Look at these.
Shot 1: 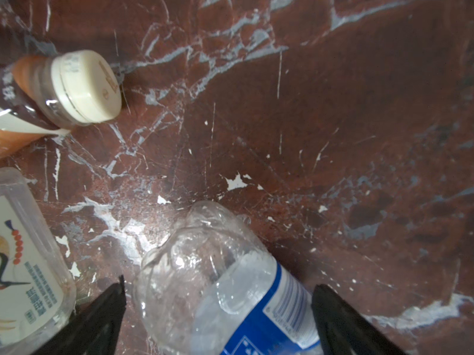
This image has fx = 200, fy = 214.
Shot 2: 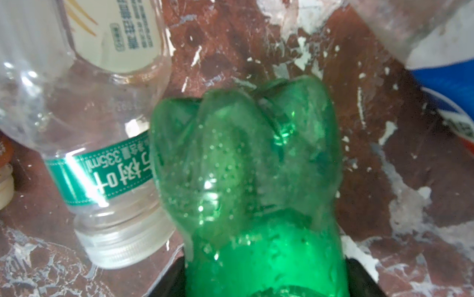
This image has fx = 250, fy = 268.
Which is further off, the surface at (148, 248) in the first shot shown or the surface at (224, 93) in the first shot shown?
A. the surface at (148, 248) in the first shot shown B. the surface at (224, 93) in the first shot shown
A

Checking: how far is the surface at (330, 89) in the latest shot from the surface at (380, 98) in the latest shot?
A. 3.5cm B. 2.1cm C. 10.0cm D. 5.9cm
B

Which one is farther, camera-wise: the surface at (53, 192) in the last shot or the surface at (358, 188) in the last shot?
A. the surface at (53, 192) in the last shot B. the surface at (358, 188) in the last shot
A

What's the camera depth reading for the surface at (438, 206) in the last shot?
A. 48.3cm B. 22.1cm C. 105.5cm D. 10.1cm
D

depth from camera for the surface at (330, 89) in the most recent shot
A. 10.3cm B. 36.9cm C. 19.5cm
A

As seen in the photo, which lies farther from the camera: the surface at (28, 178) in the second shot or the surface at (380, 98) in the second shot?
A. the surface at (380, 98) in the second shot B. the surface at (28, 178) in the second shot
B

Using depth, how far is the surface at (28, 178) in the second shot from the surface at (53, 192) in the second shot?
2.0cm

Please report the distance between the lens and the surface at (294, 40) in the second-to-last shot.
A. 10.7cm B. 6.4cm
A

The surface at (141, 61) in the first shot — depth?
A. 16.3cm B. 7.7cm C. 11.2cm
C

